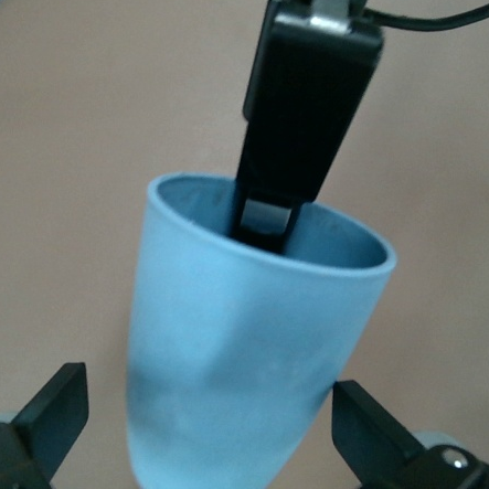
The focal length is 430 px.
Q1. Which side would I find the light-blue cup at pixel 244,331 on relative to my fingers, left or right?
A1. right

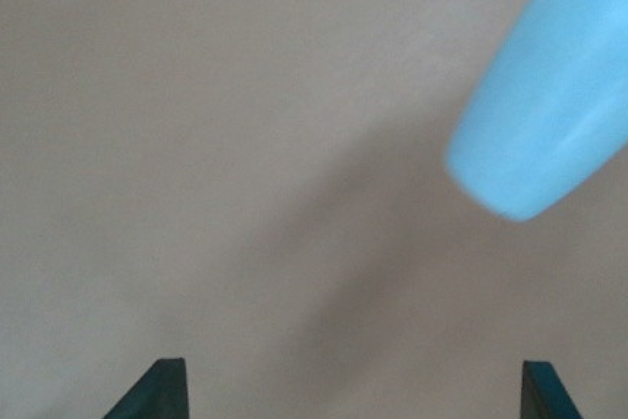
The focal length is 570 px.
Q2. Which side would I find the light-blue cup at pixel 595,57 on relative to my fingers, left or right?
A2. right

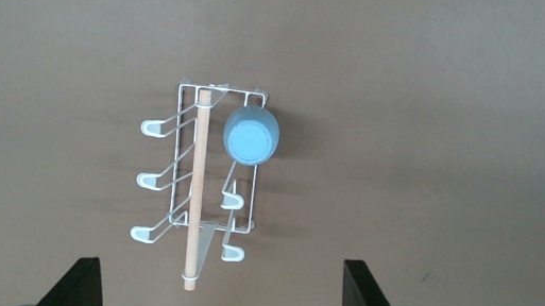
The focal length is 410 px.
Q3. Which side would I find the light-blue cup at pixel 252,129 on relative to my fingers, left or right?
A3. right

